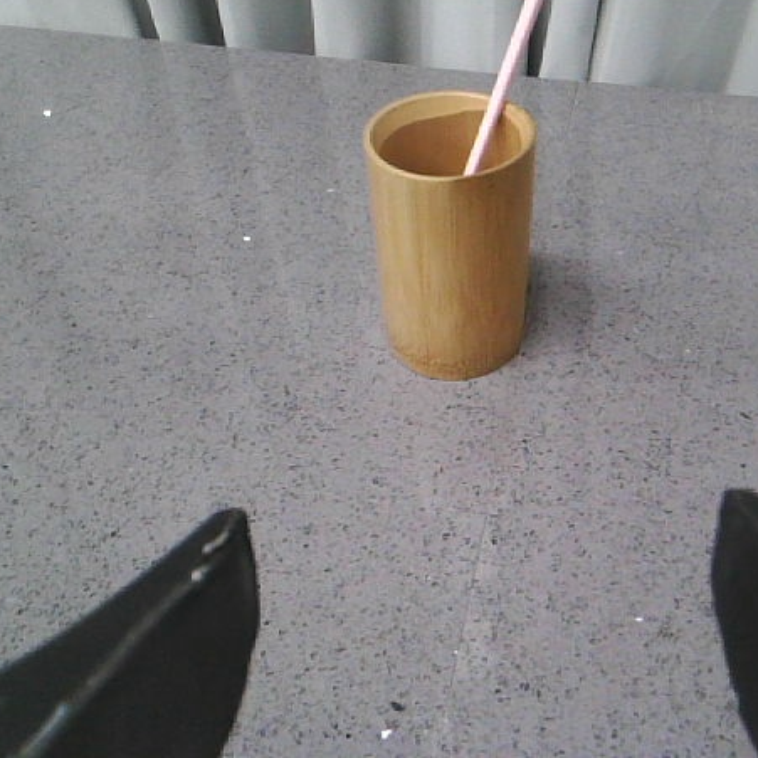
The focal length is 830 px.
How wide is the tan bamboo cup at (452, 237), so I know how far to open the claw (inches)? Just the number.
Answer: 2.9
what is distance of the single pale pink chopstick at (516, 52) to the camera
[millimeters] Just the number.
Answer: 399
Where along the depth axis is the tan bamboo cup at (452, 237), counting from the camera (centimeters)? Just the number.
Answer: 37.6
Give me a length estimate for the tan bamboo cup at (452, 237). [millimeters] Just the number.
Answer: 148
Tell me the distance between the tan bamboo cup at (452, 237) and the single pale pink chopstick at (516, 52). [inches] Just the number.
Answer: 3.9
